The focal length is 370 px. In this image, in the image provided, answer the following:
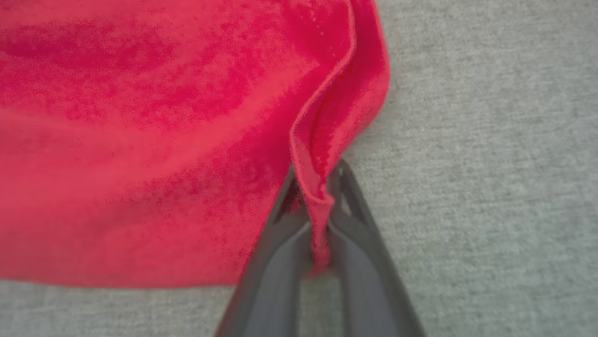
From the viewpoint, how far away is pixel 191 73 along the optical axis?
0.365 feet

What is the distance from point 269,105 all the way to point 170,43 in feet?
0.128

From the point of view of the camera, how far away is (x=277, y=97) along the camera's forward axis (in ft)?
0.338

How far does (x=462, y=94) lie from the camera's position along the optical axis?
107mm

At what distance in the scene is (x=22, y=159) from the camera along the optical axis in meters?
0.107

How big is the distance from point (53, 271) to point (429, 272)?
3.87 inches

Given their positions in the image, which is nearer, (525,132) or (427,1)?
(525,132)

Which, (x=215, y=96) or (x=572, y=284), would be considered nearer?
(x=572, y=284)

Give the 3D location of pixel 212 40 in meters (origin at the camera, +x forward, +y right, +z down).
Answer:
(0.111, -0.027, -0.040)

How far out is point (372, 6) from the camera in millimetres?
100

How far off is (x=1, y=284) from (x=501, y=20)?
0.172 m

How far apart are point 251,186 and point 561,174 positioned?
0.082 m

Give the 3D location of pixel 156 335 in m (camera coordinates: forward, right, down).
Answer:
(0.095, -0.035, 0.041)

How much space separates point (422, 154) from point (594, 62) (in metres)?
0.063

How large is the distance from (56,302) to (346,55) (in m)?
0.103

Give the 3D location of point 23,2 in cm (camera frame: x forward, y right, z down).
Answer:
(11.3, -8.9, -5.3)

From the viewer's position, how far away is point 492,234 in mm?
92

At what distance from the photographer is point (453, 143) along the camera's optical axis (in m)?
0.102

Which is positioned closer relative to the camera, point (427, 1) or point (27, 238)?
point (27, 238)

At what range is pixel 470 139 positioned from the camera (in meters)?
0.102

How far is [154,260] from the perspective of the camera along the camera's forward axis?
98mm
